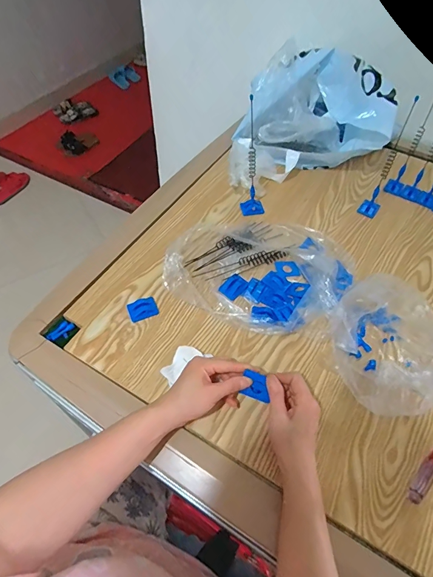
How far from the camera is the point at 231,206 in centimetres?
73.0

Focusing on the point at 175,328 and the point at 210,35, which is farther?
the point at 210,35

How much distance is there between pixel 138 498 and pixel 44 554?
25.1cm

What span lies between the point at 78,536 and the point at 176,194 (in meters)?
0.605

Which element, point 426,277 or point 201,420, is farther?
point 426,277

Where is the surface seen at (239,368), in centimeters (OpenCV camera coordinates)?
(3.0, 10.6, 46.8)

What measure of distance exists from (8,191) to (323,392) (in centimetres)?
203.2

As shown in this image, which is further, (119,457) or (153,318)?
(153,318)

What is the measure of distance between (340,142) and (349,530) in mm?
770

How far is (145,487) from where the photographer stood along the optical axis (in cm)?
59.1

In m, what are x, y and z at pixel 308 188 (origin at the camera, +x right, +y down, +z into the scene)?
(0.200, -0.216, 0.773)

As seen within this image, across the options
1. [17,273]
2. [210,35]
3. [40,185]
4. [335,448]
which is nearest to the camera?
[335,448]

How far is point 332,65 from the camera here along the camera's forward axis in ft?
2.451

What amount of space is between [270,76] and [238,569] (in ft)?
3.084

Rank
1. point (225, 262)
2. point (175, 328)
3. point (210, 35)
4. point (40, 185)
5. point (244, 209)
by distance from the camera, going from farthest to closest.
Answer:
point (40, 185)
point (210, 35)
point (244, 209)
point (225, 262)
point (175, 328)

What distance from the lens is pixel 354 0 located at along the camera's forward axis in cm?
107.3

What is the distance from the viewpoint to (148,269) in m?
0.624

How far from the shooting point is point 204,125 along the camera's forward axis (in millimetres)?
1320

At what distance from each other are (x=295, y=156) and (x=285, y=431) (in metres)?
0.571

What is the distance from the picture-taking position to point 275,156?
77.6cm

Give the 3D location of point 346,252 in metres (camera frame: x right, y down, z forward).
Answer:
(0.240, -0.067, 0.658)

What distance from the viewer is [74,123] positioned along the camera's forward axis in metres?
2.390

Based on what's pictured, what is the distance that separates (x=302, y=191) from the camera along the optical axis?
2.521 feet
